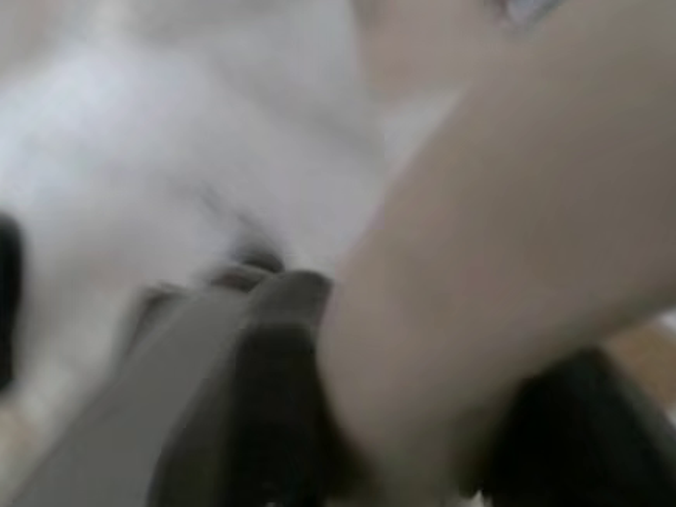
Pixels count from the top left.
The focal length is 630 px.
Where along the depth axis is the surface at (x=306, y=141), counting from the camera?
63.7 centimeters.
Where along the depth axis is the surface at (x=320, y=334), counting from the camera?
6.7 centimeters.
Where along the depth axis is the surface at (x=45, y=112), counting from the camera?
61.6 centimeters.
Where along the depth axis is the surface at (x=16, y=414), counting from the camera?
63.5 centimeters.
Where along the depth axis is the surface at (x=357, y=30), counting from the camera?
63.0 centimeters.
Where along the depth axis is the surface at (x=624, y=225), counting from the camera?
7.3 centimeters.
